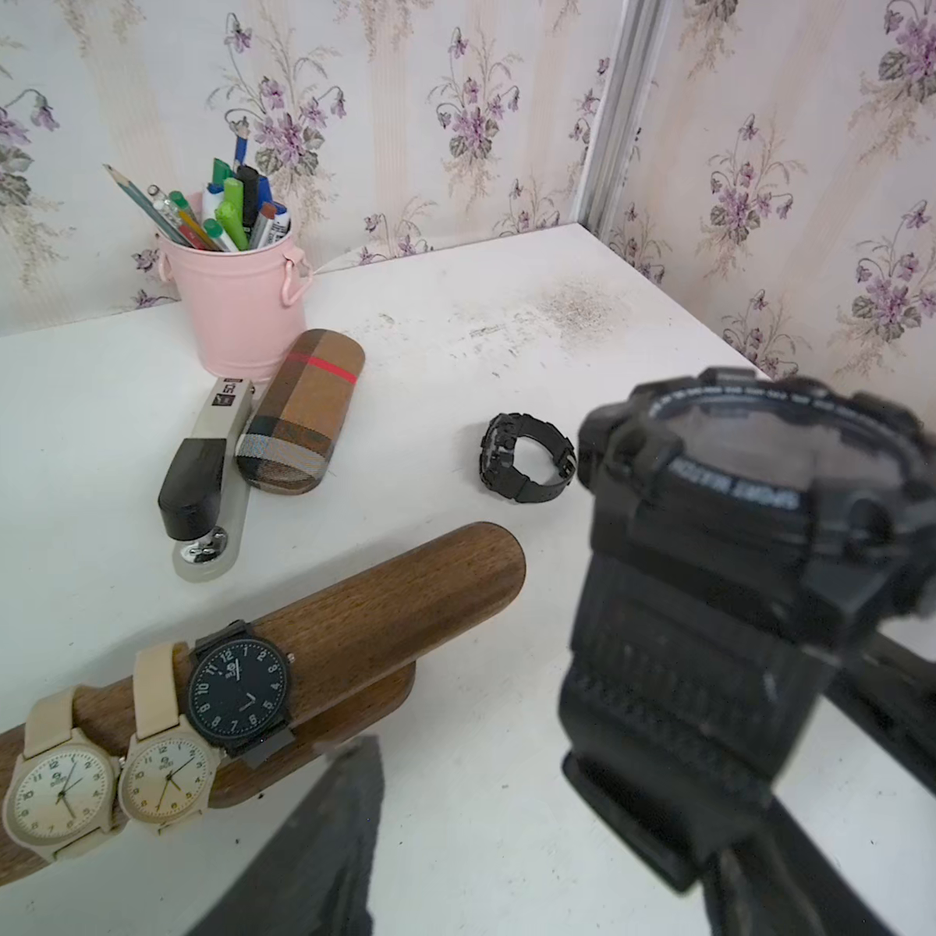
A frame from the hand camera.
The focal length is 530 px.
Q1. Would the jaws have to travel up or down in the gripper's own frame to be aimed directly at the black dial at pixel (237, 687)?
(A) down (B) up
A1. A

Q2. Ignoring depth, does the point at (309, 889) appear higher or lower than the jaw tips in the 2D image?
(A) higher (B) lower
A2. B

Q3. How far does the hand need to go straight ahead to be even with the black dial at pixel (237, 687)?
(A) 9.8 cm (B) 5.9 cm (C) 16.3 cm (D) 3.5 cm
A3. A

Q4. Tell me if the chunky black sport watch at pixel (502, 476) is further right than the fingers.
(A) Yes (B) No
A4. B

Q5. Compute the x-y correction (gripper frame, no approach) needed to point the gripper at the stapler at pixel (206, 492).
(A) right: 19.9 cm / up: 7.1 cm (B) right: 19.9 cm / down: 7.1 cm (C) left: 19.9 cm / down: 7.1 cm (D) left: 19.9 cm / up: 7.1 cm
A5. C

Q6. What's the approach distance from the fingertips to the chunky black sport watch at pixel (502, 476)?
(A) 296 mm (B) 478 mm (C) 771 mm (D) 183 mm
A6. A

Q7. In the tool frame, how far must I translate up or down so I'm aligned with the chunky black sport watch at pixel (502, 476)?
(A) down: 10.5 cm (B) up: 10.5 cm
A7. A

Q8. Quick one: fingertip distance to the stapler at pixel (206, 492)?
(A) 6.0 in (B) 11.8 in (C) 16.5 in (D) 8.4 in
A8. B

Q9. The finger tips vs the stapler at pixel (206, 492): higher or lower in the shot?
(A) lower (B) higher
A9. A

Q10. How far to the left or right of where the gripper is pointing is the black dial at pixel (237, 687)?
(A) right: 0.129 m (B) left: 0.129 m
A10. B

